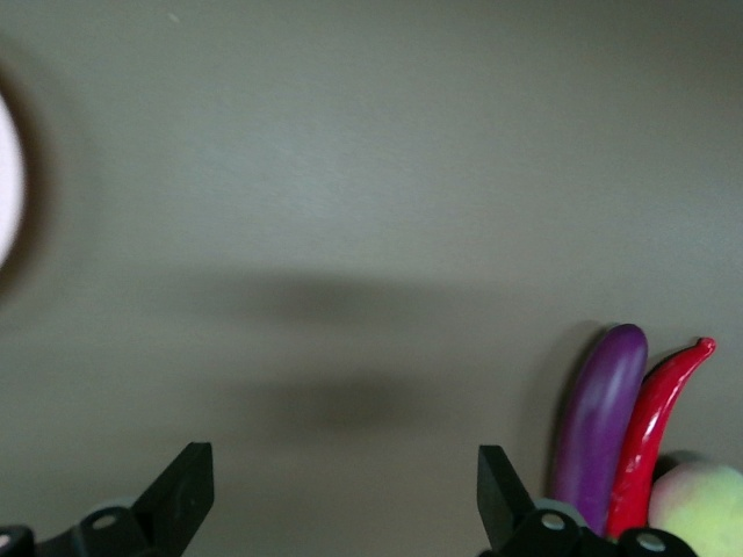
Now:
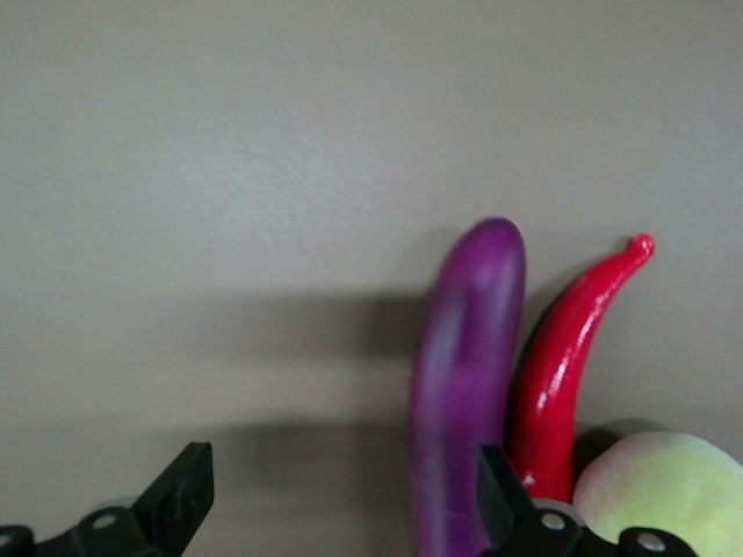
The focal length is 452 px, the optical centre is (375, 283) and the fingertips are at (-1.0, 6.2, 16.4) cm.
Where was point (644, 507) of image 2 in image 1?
[704, 505]
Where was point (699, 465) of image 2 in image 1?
[737, 485]
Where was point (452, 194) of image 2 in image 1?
[597, 301]
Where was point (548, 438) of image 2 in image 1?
[643, 461]
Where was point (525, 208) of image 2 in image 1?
[640, 314]
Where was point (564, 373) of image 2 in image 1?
[656, 422]
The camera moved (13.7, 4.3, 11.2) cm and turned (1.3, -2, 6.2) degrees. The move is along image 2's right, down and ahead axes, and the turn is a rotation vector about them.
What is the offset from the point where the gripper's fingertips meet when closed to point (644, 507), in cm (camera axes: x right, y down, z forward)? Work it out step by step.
Same point in image 1: (704, 505)
Lens distortion: small
With the camera's turn undone = (704, 505) rotated by (-1.3, 2, -6.2) degrees = (756, 485)
Parallax in x = 756 − 644 = 112 px
Pixels from centre = 756 − 375 = 381 px
Depth = (focal length × move right − pixels from centre × move ahead) / parallax = (452 × 13.7 − 381 × 11.2) / 112 = (6192.4 − 4267.2) / 112 = 1925.2 / 112 = 17.2 cm
Right of the camera ≈ 10.5 cm
Down from the camera ≈ 8.7 cm
From the fingertips = (right, down, depth) − fingertips = (10.5, 8.7, 17.2) − (-1.0, 6.2, 16.4) = (11.5, 2.5, 0.8) cm
Would the fingertips close on that exact spot? no
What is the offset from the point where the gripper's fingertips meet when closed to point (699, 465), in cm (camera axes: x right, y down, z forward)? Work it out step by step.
Same point in image 1: (737, 485)
Lens distortion: small
With the camera's turn undone = (737, 485) rotated by (-1.3, 2, -6.2) degrees = (789, 461)
Parallax in x = 789 − 699 = 90 px
Pixels from centre = 789 − 375 = 414 px
Depth = (focal length × move right − pixels from centre × move ahead) / parallax = (452 × 13.7 − 414 × 11.2) / 90 = (6192.4 − 4636.8) / 90 = 1555.6 / 90 = 17.3 cm
Right of the camera ≈ 12.6 cm
Down from the camera ≈ 7.0 cm
From the fingertips = (right, down, depth) − fingertips = (12.6, 7.0, 17.3) − (-1.0, 6.2, 16.4) = (13.6, 0.8, 0.9) cm
Would the fingertips close on that exact spot? no
